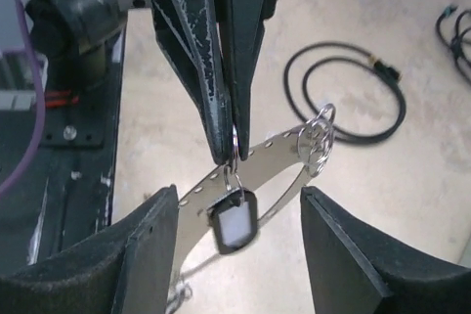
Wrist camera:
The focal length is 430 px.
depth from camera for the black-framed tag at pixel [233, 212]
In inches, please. 7.0 inches.
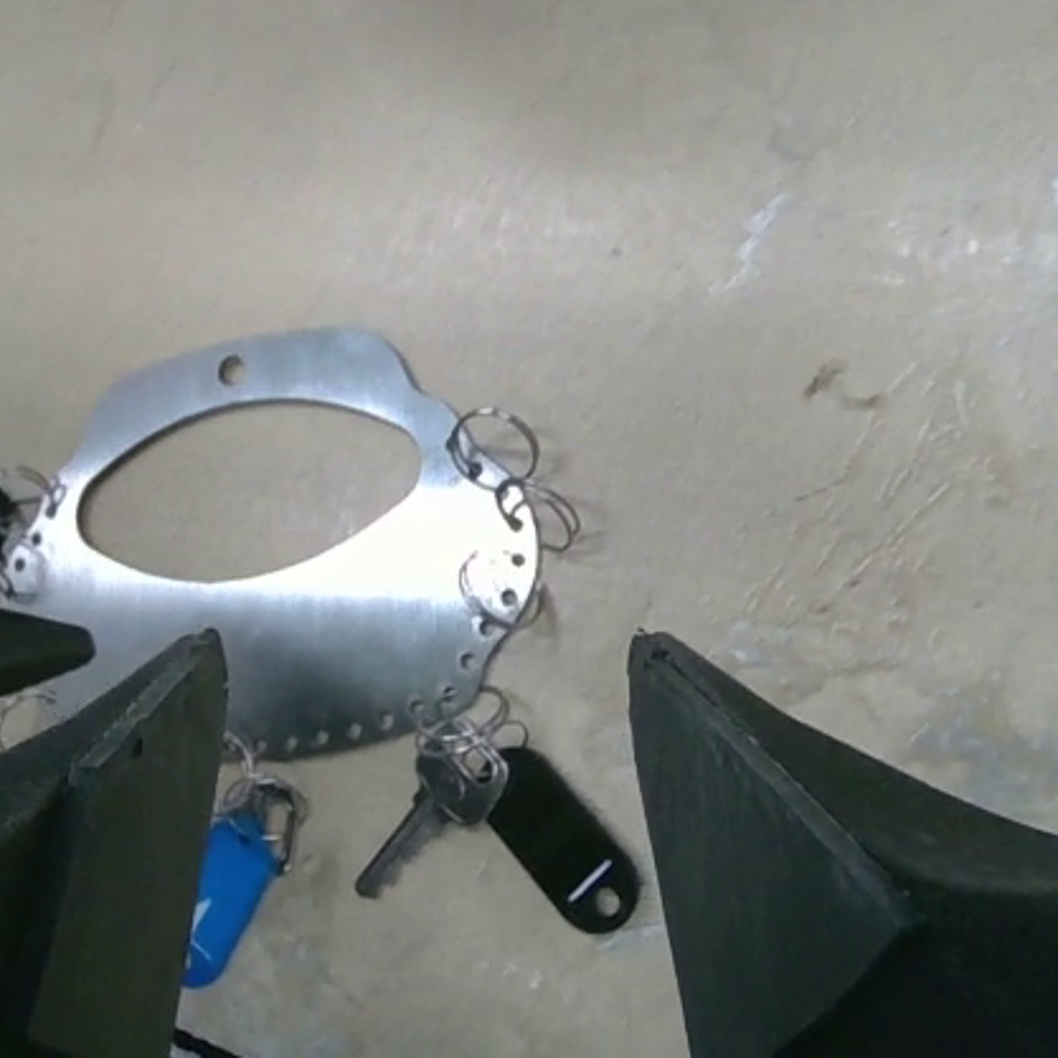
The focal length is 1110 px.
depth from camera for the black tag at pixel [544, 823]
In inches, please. 10.3 inches.
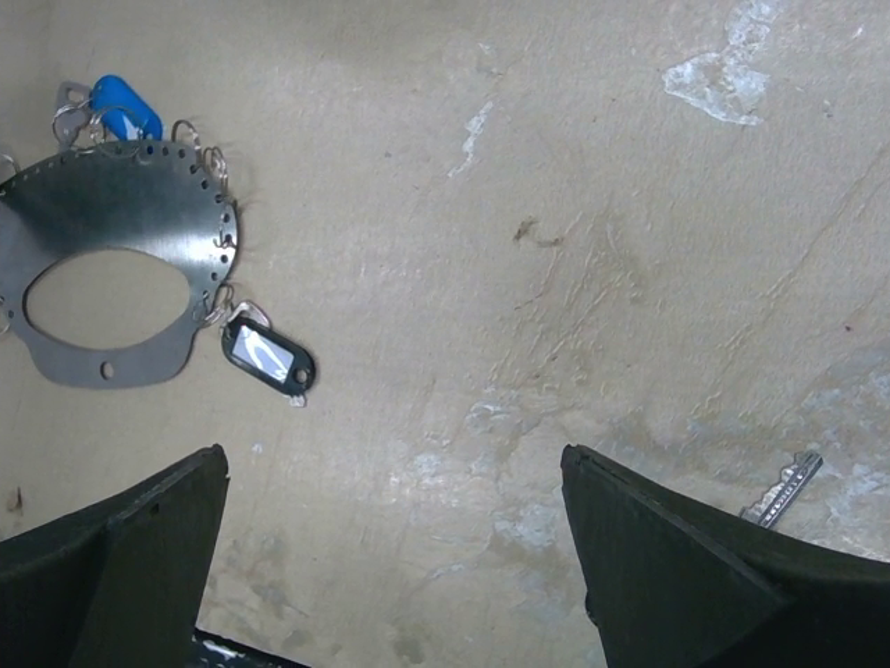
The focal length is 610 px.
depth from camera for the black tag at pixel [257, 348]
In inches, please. 10.4 inches.
